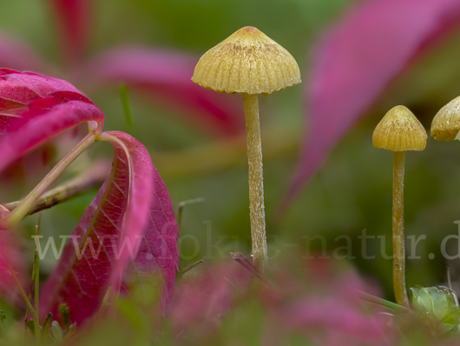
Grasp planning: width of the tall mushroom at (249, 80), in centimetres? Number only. 1.7
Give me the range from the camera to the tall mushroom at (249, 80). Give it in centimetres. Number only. 11.7
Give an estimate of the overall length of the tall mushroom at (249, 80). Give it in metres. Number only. 0.038
